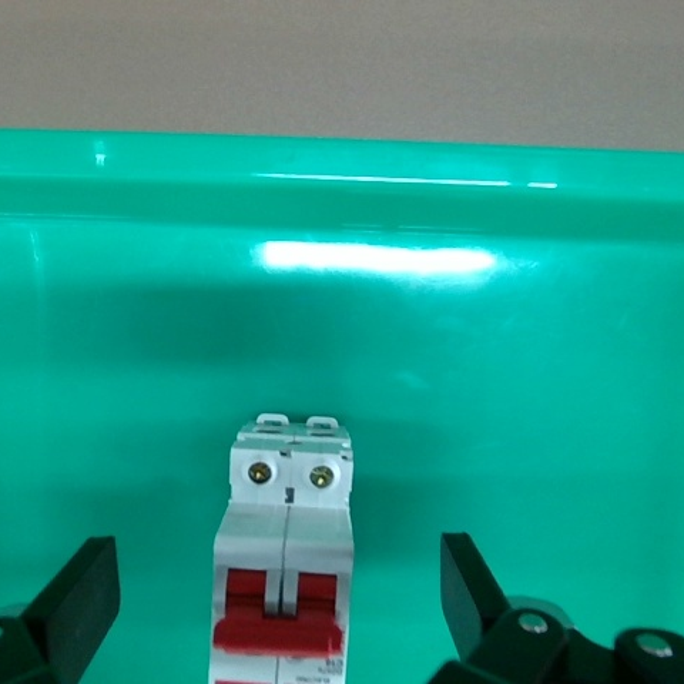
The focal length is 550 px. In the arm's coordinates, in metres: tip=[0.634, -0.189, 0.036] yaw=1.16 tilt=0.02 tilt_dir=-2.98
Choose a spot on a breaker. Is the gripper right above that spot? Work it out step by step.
Breaker: pixel (285, 535)
Spot straight below the gripper: (279, 545)
Gap right in the image ~ 0.003 m
Gap up in the image ~ 0.011 m
Image right, in the arm's axes = (cos(yaw), sin(yaw)) = (cos(1.16), sin(1.16)) = (0.399, 0.917)
Image up, in the arm's axes = (-sin(yaw), cos(yaw)) = (-0.917, 0.399)
Move = gap right * image right + gap up * image up = 0.003 * (0.399, 0.917) + 0.011 * (-0.917, 0.399) = (-0.009, 0.007) m
New position = tip + move = (0.634, -0.189) + (-0.009, 0.007) = (0.625, -0.182) m
Distance to move = sqrt((-0.009)**2 + 0.007**2) = 0.011 m
Lined up (within 0.02 m)? 0.011 < 0.02, so yes
